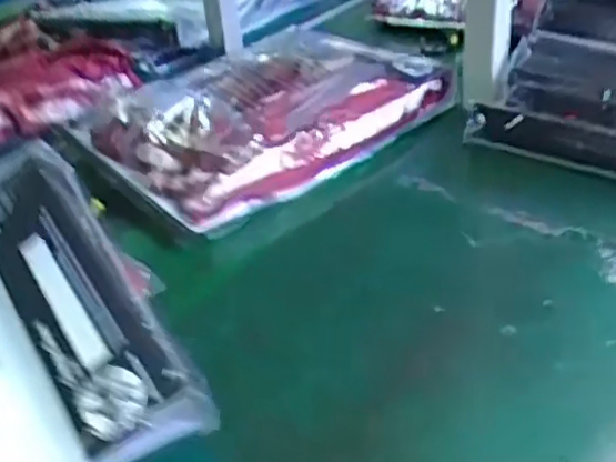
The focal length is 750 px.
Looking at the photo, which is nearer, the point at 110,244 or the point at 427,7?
the point at 110,244

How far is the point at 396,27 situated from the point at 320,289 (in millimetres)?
692

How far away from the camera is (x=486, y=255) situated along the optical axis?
26.80 inches

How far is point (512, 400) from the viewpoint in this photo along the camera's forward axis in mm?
556

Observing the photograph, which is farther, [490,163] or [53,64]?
[53,64]

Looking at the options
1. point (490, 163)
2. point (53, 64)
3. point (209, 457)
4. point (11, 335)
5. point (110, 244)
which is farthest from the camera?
point (53, 64)

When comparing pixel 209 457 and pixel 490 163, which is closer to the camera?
pixel 209 457

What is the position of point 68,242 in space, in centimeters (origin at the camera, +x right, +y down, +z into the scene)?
(-19.6, 1.0, 60.4)

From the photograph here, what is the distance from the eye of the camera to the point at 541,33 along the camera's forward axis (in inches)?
35.45

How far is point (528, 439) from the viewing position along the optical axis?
0.53 meters

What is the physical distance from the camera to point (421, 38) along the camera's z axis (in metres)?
1.17

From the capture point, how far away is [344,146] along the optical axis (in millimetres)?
855

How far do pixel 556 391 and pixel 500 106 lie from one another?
358 mm

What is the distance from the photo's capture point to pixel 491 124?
2.692 ft

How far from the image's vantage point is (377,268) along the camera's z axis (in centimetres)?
67.9

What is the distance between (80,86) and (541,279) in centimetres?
66.9

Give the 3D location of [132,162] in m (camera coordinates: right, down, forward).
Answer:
(-0.198, -0.077, 0.835)

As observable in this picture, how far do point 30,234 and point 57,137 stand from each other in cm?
33.1

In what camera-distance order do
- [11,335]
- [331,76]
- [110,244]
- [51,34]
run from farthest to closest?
[51,34], [331,76], [110,244], [11,335]

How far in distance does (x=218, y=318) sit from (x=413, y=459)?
202 mm

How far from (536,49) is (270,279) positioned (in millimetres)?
413

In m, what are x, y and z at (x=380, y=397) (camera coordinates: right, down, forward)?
(0.055, 0.128, 0.576)

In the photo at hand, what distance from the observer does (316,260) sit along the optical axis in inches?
27.53
